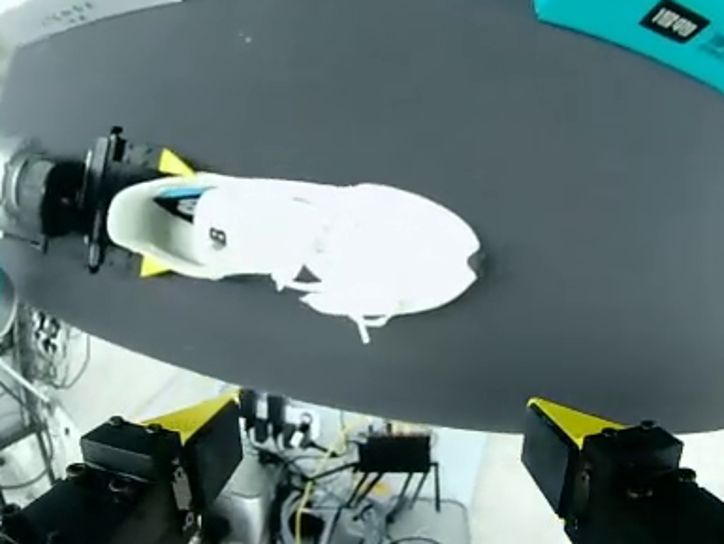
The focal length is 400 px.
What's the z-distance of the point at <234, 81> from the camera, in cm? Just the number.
35.7
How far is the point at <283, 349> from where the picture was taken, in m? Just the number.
0.366
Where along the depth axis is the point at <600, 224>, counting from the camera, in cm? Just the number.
31.9
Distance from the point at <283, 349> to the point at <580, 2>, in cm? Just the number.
43.0
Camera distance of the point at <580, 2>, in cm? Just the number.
26.1
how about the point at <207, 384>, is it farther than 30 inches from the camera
yes
